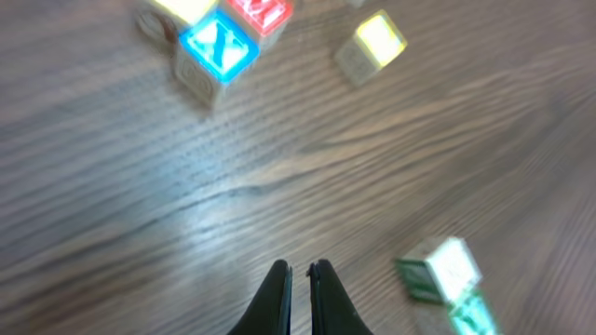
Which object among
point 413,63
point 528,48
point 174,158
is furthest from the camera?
point 528,48

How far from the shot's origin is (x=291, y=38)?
0.700 ft

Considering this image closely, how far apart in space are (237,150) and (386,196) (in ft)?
0.359

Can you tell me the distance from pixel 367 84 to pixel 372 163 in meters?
0.064

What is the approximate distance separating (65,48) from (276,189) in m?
0.130

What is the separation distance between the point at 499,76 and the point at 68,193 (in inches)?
15.12

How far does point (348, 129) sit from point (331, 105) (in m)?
0.021

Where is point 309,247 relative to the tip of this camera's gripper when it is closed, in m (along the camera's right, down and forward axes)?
(0.007, 0.014, 0.085)

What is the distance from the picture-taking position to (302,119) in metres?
0.200

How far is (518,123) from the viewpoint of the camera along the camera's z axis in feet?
1.029

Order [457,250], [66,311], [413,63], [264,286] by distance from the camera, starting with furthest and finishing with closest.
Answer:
[413,63], [457,250], [66,311], [264,286]

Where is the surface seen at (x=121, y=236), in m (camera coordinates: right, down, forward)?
(-0.084, 0.032, 0.142)

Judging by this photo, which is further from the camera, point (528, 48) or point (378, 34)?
point (528, 48)

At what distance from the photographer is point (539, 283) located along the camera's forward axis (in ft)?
0.869

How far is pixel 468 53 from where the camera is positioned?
0.305 m

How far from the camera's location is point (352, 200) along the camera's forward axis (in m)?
0.202

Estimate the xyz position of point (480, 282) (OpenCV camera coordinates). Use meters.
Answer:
(0.141, 0.089, 0.234)

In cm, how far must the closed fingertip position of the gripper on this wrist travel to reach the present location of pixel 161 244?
8.5

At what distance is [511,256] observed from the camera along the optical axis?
25.8 cm

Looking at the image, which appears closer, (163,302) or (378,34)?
(163,302)

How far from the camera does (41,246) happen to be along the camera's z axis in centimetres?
12.9

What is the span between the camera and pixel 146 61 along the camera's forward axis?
0.166 m

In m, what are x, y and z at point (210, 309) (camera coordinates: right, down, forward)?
(-0.044, 0.071, 0.150)

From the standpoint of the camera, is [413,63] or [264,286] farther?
[413,63]

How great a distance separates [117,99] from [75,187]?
49mm

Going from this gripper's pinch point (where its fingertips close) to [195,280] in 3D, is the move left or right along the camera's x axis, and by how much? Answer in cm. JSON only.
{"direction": "left", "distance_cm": 5.1}

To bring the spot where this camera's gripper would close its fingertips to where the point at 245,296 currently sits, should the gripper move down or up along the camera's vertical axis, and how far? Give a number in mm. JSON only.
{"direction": "down", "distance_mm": 34}
